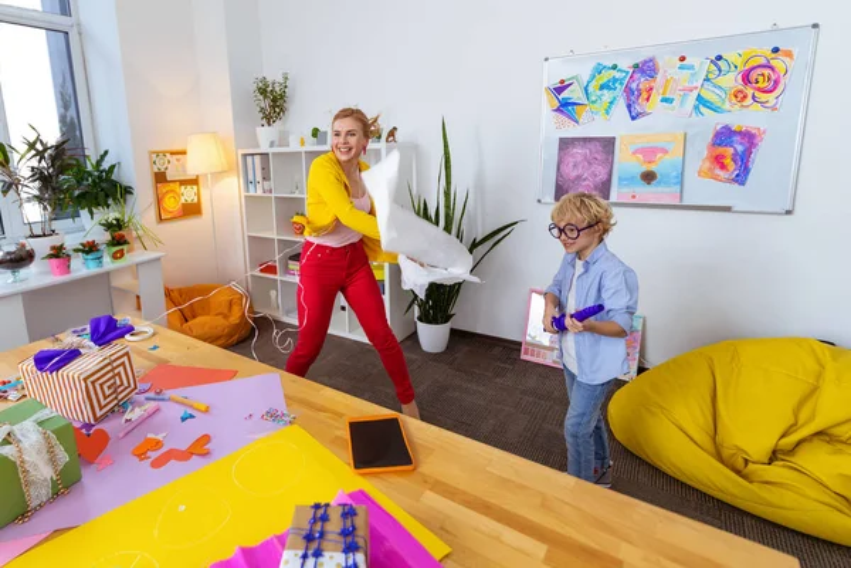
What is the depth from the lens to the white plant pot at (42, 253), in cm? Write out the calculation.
Opposite edges: (25, 240), (65, 240)
Real span across the line of sight ≈ 23.5 cm
Span in the image = 65 − 25 = 40 px
Focal length ≈ 500 px
Depth = focal length × real span / span in the image = 500 × 23.5 / 40 = 293.8 cm
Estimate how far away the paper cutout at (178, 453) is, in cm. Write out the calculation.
Opposite edges: (150, 466), (210, 440)
Real span across the line of sight ≈ 14.7 cm
Span in the image = √((210 − 150)² + (466 − 440)²) = 65 px
Depth = focal length × real span / span in the image = 500 × 14.7 / 65 = 113.1 cm
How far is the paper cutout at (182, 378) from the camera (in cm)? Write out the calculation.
Opposite edges: (141, 377), (235, 376)
Real span across the line of sight ≈ 27.5 cm
Span in the image = √((235 − 141)² + (377 − 376)²) = 94 px
Depth = focal length × real span / span in the image = 500 × 27.5 / 94 = 146.3 cm
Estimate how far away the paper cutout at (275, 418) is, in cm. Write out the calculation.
Opposite edges: (263, 412), (293, 421)
Real span across the line of sight ≈ 7.8 cm
Span in the image = √((293 − 263)² + (421 − 412)²) = 31 px
Depth = focal length × real span / span in the image = 500 × 7.8 / 31 = 125.8 cm
